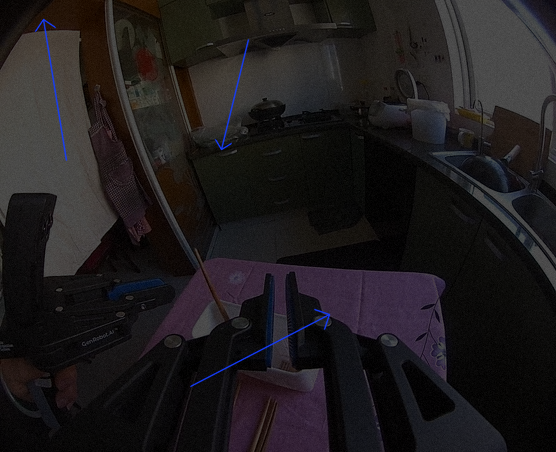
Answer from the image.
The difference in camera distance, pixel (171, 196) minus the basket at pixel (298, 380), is 1.11 metres.
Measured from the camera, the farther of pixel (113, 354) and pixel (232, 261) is pixel (113, 354).
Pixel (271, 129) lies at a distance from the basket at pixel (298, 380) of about 1.70 metres.
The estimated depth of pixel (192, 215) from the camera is 1.56 metres.
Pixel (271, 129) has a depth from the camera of 1.59 metres.
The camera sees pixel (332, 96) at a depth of 1.77 metres.
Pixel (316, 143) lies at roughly 1.54 metres from the camera.
